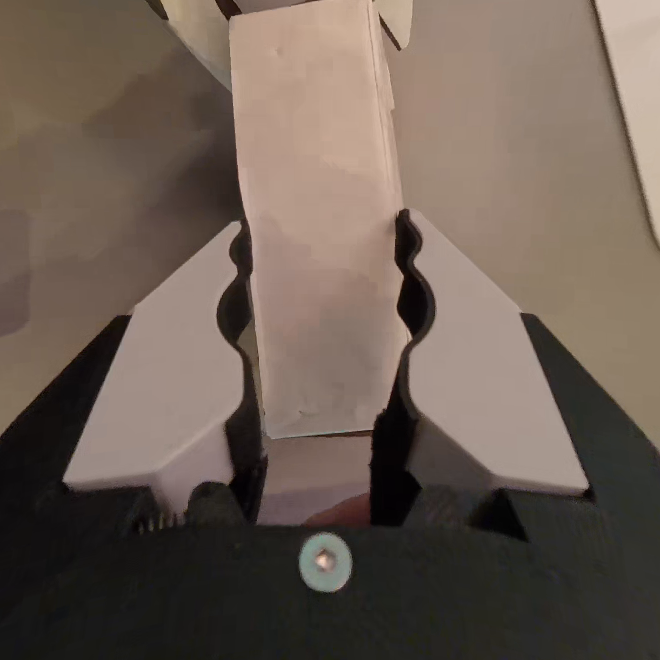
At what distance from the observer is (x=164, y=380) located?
0.258ft

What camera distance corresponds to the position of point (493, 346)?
0.087 metres

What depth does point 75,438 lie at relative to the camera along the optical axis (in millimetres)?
70

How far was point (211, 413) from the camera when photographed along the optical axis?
7.4cm

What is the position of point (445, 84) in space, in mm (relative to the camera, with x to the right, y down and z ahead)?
(74, -159, 258)

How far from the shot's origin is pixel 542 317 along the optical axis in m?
0.274

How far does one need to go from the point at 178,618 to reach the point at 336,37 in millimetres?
159

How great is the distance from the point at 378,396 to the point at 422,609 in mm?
98

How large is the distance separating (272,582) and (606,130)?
0.331 metres

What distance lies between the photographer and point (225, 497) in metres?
0.064

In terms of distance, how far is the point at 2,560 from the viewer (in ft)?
0.189

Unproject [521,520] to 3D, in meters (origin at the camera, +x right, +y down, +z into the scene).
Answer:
(0.025, 0.024, 0.063)

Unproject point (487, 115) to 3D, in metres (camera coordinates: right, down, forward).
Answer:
(0.102, -0.140, 0.262)

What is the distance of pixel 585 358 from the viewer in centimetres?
27.9

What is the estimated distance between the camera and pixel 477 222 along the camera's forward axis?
0.266 meters
